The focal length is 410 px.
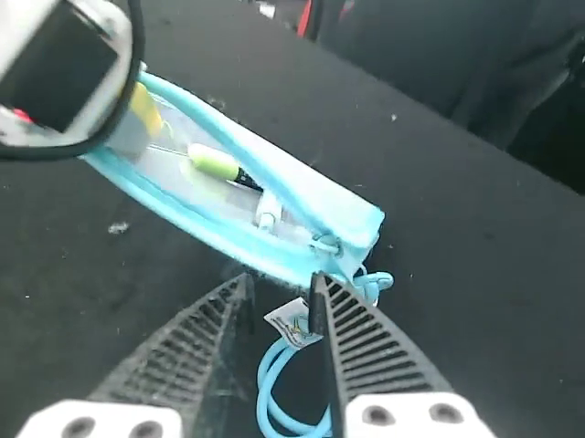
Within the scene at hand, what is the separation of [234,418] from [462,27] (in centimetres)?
64.8

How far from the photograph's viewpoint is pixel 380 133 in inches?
15.52

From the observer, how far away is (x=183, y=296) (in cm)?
25.8

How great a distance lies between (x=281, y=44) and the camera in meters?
0.479

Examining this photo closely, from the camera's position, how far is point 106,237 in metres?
0.278

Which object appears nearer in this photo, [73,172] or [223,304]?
[223,304]

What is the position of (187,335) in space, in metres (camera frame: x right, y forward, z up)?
(-0.024, 0.100, -0.029)

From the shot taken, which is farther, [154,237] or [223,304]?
[154,237]

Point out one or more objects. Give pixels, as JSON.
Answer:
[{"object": "slider", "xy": [324, 245]}, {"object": "green-capped marker", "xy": [215, 164]}, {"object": "small tag", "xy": [291, 323]}]

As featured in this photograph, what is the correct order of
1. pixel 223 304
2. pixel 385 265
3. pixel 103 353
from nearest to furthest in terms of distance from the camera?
pixel 223 304 → pixel 103 353 → pixel 385 265

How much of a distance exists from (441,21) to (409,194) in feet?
1.452

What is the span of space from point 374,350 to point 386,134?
326 mm

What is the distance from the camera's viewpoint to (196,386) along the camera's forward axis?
8.6cm

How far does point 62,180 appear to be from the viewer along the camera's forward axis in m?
0.304

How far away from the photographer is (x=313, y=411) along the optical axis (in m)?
0.228

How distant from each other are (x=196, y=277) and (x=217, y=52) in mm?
284

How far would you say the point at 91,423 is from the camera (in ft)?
0.239

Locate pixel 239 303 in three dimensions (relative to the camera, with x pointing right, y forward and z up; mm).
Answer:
(-14, 117, -25)
